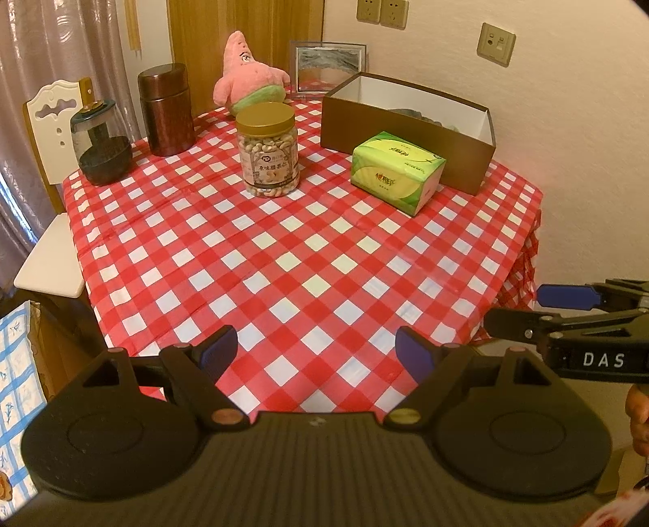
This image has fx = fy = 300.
Prompt: The point at column 536, row 172 and the green tissue pack at column 396, row 170: which one is nearer to the camera? Use a full sentence.
Response: Measured from the camera, the closer of the point at column 536, row 172 and the green tissue pack at column 396, row 170 is the green tissue pack at column 396, row 170.

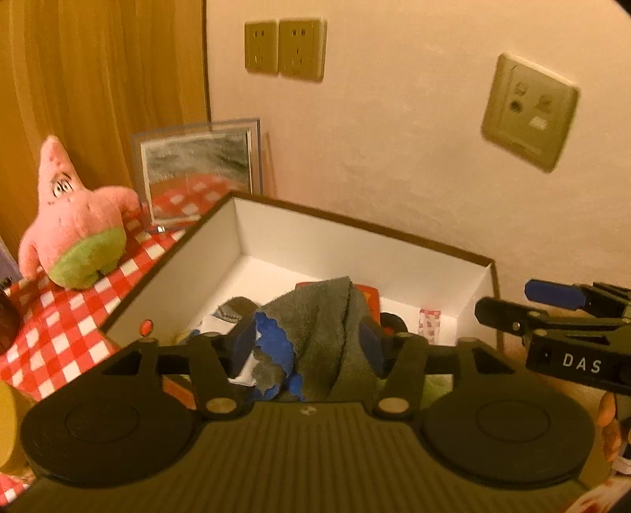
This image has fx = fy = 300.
Prompt: The point at column 535, row 141 and the box at column 354, row 231: which one is nearer to the camera? Use a full sentence.
Response: Measured from the camera, the closer of the point at column 535, row 141 and the box at column 354, row 231 is the point at column 535, row 141.

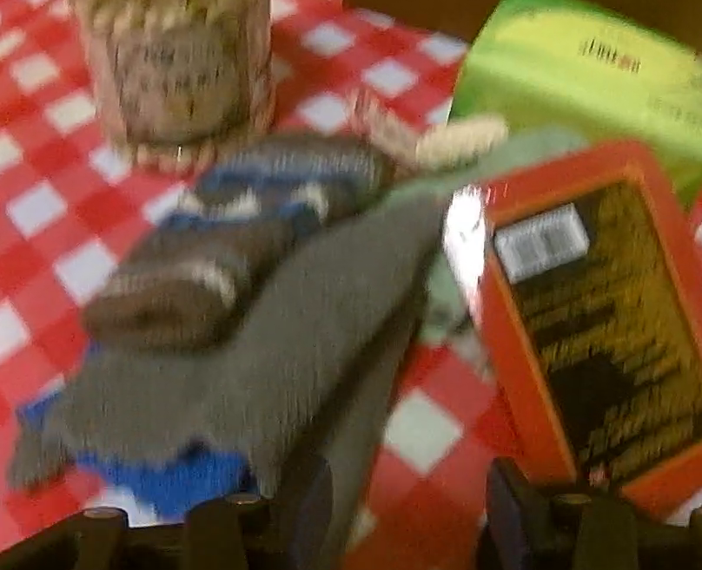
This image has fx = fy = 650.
Prompt: The red snack packet at column 601, row 319 and the grey sock at column 272, row 355: which one is nearer to the camera? Use a full sentence.
Response: Measured from the camera, the closer of the red snack packet at column 601, row 319 and the grey sock at column 272, row 355 is the grey sock.

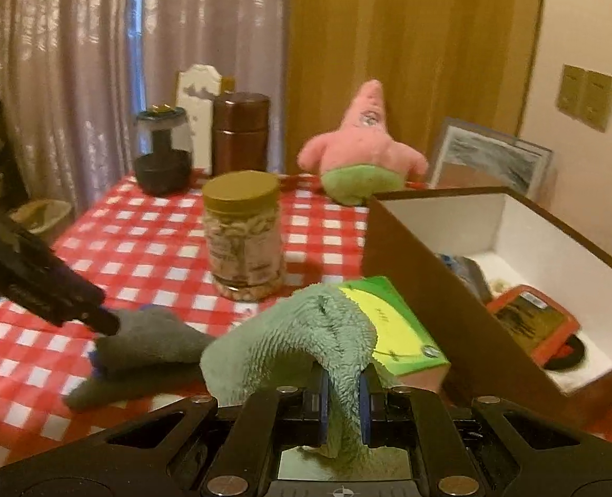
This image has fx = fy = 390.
Prompt: The green towel cloth at column 290, row 340 and the brown box at column 448, row 293: which one is nearer to the camera? Use a full sentence.
Response: Measured from the camera, the closer of the green towel cloth at column 290, row 340 and the brown box at column 448, row 293 is the green towel cloth.

